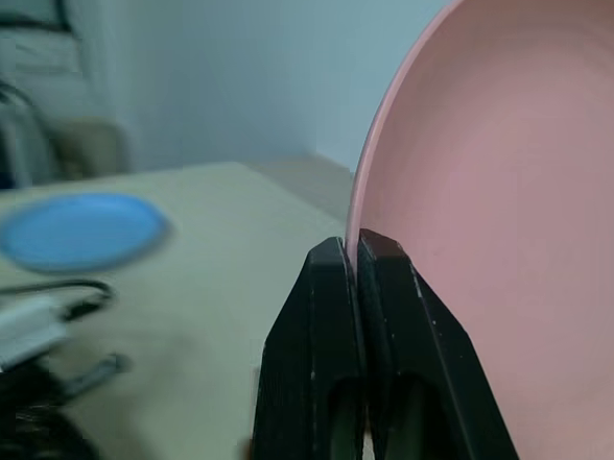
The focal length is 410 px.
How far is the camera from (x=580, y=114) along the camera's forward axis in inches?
5.05

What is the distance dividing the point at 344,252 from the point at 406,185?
0.036 m

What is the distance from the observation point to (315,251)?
8.0cm

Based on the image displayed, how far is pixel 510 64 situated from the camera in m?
0.117

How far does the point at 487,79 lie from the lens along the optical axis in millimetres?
115

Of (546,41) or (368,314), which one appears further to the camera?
(546,41)

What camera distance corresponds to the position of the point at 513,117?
12.1 centimetres

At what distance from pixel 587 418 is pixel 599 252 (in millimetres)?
55

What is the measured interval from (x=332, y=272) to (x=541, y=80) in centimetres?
9.8

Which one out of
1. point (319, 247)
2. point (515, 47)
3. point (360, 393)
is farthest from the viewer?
point (515, 47)

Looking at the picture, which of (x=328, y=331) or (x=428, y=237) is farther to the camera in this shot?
(x=428, y=237)

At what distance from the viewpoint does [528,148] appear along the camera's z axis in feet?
0.405

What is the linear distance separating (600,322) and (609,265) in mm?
20

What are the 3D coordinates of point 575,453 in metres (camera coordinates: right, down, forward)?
(0.085, 0.071, 0.129)

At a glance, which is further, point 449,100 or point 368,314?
point 449,100

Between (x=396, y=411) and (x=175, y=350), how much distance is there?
0.355 m

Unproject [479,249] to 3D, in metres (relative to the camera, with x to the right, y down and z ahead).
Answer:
(0.050, 0.006, 0.118)

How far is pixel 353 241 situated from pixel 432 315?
0.077ft

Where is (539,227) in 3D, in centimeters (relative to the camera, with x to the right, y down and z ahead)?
(7.1, -0.1, 12.5)

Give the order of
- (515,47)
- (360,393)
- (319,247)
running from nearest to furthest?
(360,393), (319,247), (515,47)

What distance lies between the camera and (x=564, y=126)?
0.417ft

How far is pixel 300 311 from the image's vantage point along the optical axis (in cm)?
6.8

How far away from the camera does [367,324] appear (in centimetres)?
7.2
